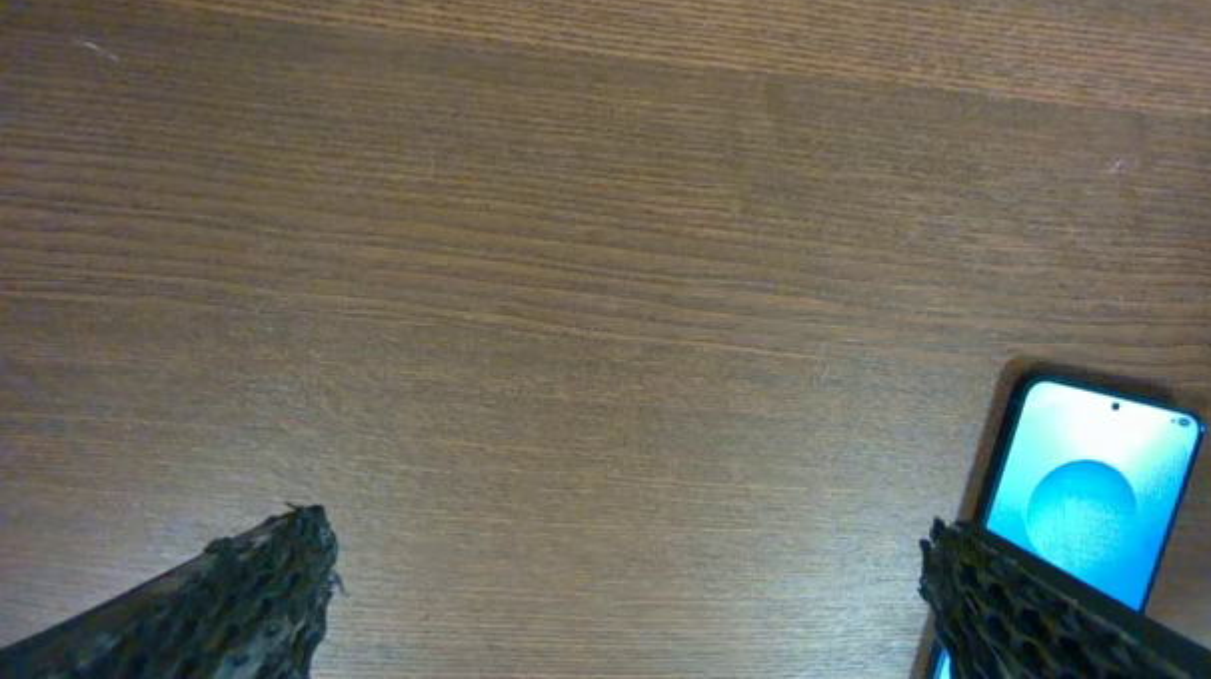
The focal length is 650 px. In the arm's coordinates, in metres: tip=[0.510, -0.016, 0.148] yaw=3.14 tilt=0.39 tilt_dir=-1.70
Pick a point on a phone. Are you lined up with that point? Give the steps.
Phone: at (1094, 446)
Spot straight below the gripper: (617, 377)
Error right in the image ≈ 0.190 m
Error up in the image ≈ -0.028 m
Image right, in the arm's axes = (cos(yaw), sin(yaw)) = (cos(3.14), sin(3.14)) = (-1.000, 0.002)
Image up, in the arm's axes = (-sin(yaw), cos(yaw)) = (-0.002, -1.000)
Move = error right * image right + error up * image up = 0.190 * (-1.000, 0.002) + (-0.028) * (-0.002, -1.000) = (-0.190, 0.028) m
Goal = tip + move = (0.510, -0.016) + (-0.190, 0.028) = (0.320, 0.012) m
Distance to move = sqrt((-0.190)^2 + 0.028^2) = 0.192 m
Lined up (within 0.02 m)? 0.192 >= 0.02, so no
